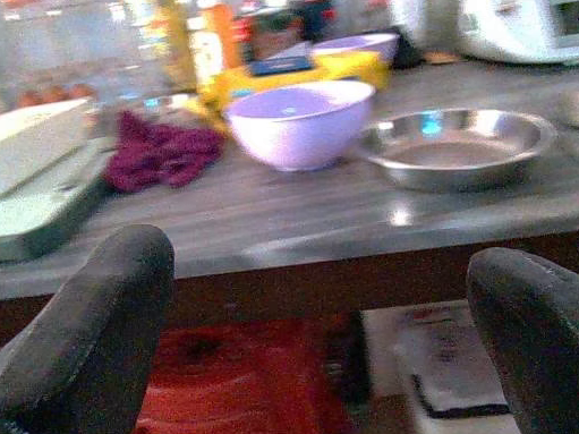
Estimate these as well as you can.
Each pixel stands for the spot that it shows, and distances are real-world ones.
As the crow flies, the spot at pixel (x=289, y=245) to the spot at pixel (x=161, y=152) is 7.5 inches.
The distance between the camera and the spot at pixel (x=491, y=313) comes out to 3.6 inches.
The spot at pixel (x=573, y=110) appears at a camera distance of 16.0 inches.
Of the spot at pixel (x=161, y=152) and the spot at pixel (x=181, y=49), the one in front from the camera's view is the spot at pixel (x=161, y=152).
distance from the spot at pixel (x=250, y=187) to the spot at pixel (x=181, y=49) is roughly 18.4 inches
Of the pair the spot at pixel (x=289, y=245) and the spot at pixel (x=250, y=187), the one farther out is the spot at pixel (x=250, y=187).
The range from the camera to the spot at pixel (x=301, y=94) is 17.6 inches.
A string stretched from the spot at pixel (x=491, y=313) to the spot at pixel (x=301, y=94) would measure 15.1 inches.
